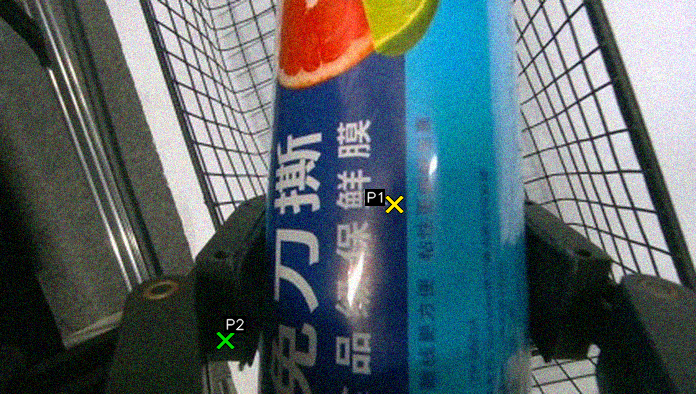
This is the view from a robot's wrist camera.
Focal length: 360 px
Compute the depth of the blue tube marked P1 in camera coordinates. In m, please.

about 0.059 metres

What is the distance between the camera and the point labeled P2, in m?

about 0.073 metres

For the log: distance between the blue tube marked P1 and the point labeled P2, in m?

about 0.046 metres

